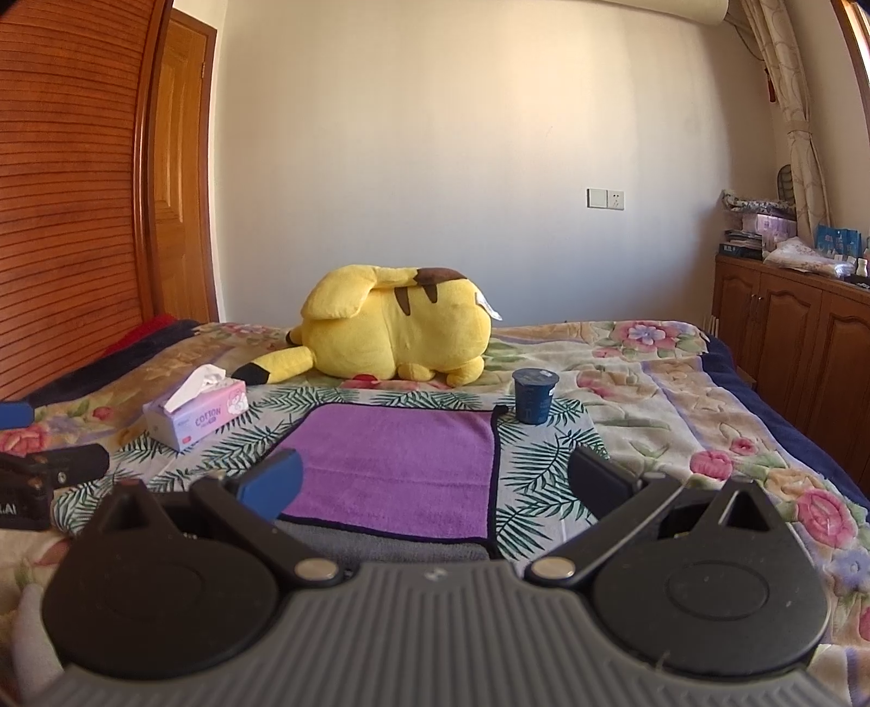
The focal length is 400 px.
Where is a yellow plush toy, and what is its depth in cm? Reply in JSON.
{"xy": [381, 322], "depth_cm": 76.8}
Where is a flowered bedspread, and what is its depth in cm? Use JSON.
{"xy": [639, 379], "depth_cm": 73.9}
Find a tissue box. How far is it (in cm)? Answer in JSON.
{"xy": [212, 408], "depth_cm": 52.1}
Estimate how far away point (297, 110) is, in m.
1.585
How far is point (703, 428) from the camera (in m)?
0.548
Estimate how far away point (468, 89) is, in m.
1.478
